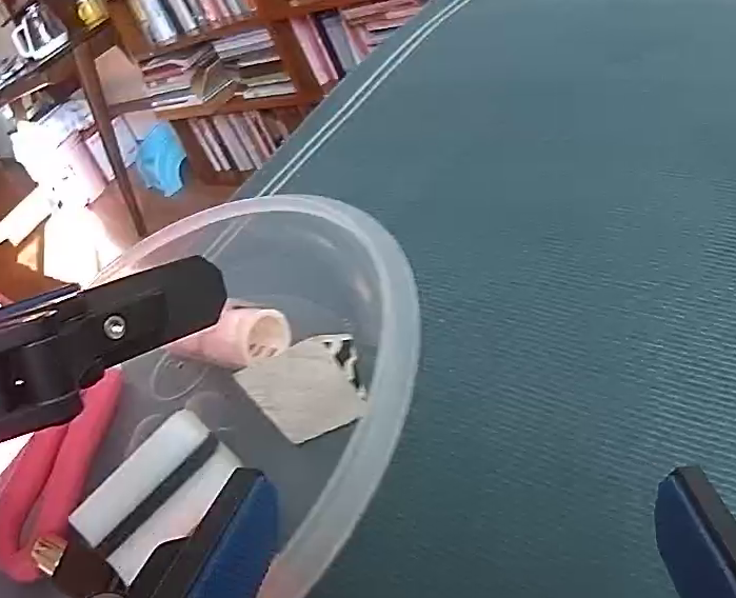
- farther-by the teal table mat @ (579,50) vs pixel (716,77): 0.07 metres.
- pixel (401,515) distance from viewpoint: 0.18 metres.
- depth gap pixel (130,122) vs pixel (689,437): 2.21 metres.
